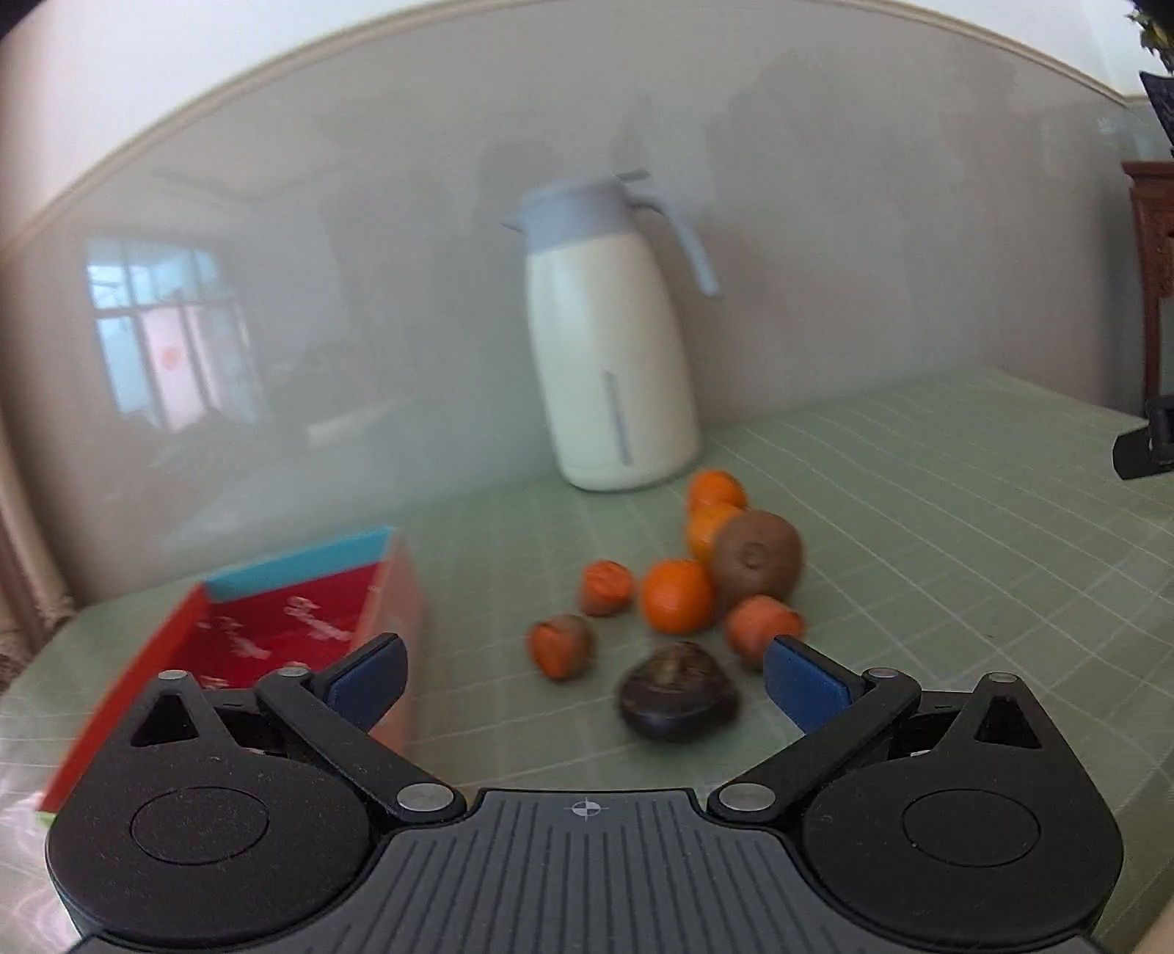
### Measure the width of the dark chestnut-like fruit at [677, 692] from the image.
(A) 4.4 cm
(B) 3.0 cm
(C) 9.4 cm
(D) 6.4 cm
A

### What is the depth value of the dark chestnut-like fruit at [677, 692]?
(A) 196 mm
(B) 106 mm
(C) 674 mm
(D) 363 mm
A

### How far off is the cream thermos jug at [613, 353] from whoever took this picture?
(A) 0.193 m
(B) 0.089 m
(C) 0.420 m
C

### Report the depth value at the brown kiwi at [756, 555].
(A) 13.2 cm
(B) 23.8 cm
B

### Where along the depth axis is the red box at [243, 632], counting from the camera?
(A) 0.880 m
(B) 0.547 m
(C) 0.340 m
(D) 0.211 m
C

